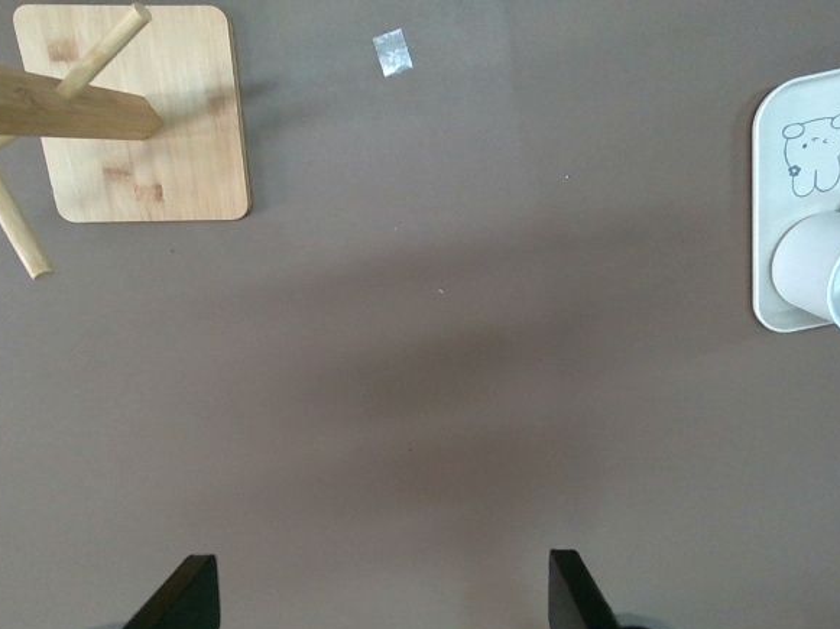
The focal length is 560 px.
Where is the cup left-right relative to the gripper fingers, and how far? 32.7 centimeters to the right.
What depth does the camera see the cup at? The depth is 43.4 centimeters.
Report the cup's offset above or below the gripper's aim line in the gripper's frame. Just 11.1 centimeters up.
